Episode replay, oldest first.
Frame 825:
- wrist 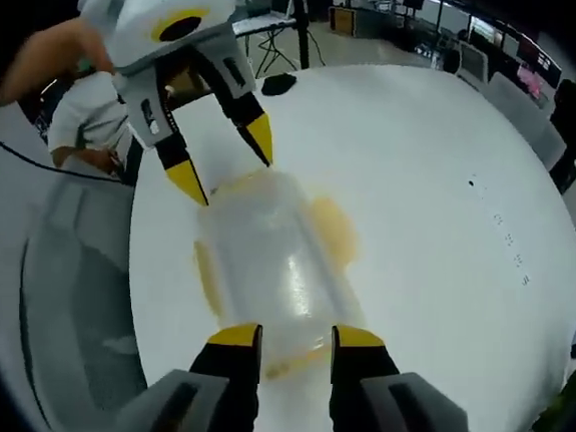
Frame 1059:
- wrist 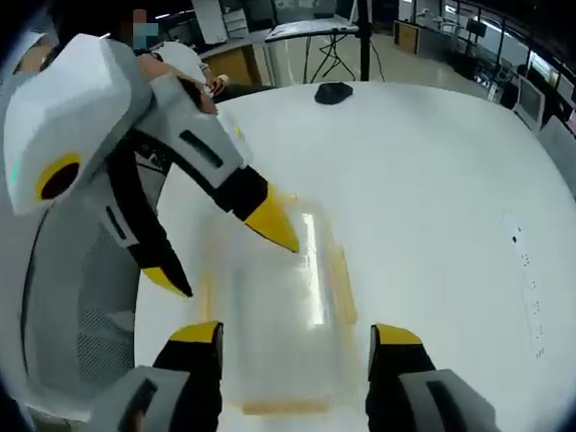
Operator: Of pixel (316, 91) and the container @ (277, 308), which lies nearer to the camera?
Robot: The container @ (277, 308)
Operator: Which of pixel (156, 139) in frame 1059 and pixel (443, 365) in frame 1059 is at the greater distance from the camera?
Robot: Pixel (443, 365) in frame 1059
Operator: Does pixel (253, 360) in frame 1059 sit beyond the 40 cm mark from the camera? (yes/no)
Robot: No
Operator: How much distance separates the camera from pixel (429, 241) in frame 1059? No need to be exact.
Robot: 22 cm
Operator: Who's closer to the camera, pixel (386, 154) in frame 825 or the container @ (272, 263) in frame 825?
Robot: The container @ (272, 263) in frame 825
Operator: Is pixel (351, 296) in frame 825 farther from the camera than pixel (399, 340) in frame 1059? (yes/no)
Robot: Yes
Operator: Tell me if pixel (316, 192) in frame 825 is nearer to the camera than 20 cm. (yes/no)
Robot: No
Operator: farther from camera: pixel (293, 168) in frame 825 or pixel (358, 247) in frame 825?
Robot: Pixel (293, 168) in frame 825
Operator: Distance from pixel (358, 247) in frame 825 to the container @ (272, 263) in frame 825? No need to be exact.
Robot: 10 cm
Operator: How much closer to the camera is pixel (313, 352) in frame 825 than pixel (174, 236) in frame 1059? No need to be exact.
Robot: 9 cm
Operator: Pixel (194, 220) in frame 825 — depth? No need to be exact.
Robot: 28 cm
